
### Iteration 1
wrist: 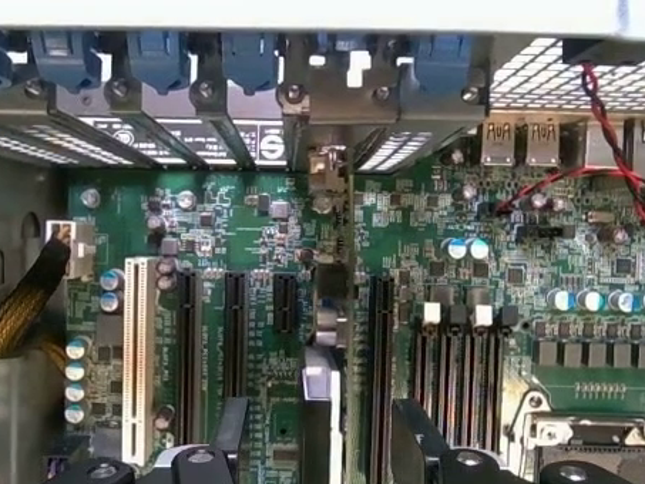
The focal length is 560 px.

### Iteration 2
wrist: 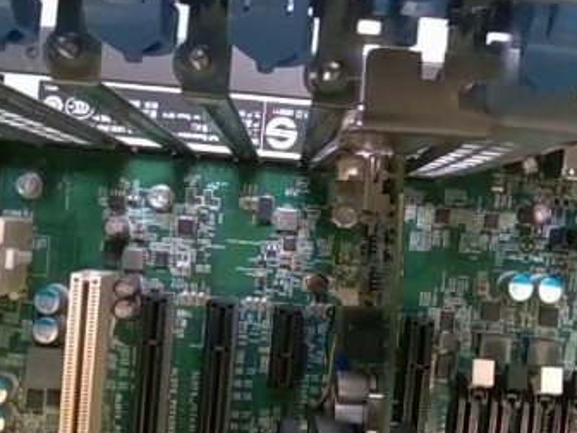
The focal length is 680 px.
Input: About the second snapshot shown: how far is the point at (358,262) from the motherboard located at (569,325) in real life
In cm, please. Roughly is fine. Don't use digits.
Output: seven centimetres
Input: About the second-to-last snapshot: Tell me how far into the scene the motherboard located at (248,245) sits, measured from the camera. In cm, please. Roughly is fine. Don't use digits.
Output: twenty-four centimetres
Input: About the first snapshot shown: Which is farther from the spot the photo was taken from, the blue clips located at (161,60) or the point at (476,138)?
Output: the point at (476,138)
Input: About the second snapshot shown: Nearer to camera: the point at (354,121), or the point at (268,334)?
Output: the point at (354,121)
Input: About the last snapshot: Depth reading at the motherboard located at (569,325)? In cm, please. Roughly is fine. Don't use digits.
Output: twenty-one centimetres
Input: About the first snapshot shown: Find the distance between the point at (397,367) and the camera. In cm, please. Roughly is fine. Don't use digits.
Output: twenty-four centimetres
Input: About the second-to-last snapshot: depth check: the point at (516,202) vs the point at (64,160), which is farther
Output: the point at (516,202)
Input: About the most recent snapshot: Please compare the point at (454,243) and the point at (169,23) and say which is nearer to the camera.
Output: the point at (169,23)
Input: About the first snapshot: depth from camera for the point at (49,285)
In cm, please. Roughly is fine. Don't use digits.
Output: eighteen centimetres
